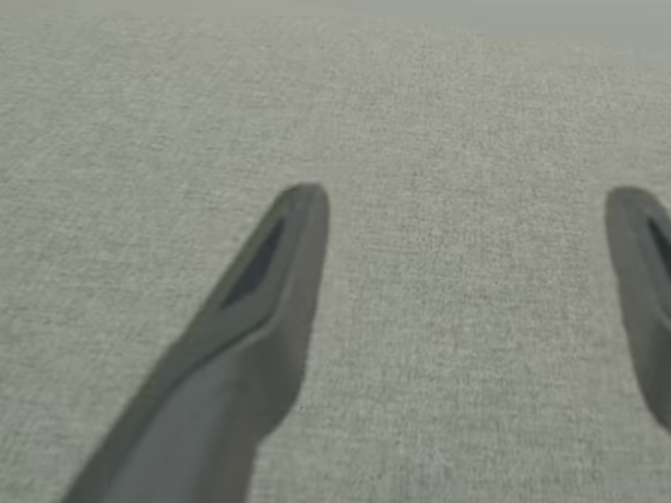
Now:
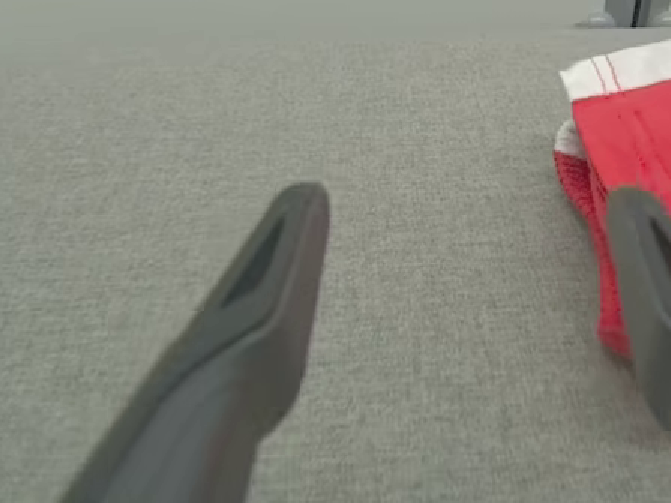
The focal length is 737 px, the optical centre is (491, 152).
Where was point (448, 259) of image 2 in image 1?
[589, 230]
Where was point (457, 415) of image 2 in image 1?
[599, 357]
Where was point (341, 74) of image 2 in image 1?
[484, 57]
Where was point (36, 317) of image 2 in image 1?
[237, 215]
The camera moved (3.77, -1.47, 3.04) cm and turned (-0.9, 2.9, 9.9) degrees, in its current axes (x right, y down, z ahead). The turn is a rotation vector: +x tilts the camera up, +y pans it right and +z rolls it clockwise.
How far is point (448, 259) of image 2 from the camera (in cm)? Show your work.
Same point in image 1: (589, 230)
Lens distortion: small
With the camera's turn undone = (589, 230) rotated by (0.9, -2.9, -9.9) degrees = (562, 203)
Disparity in x = 562 - 448 = 114 px
Pixels from centre = 562 - 491 = 71 px
Depth = (focal length × move right - pixels from centre × move ahead) / disparity = (737 × 3.77 - 71 × 3.04) / 114 = (2778.49 - 215.84) / 114 = 2562.65 / 114 = 22.5 cm
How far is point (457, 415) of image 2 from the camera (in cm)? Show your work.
Same point in image 1: (599, 357)
Lens distortion: small
With the camera's turn undone = (599, 357) rotated by (0.9, -2.9, -9.9) degrees = (593, 325)
Disparity in x = 593 - 457 = 136 px
Pixels from centre = 593 - 491 = 102 px
Depth = (focal length × move right - pixels from centre × move ahead) / disparity = (737 × 3.77 - 102 × 3.04) / 136 = (2778.49 - 310.08) / 136 = 2468.41 / 136 = 18.2 cm
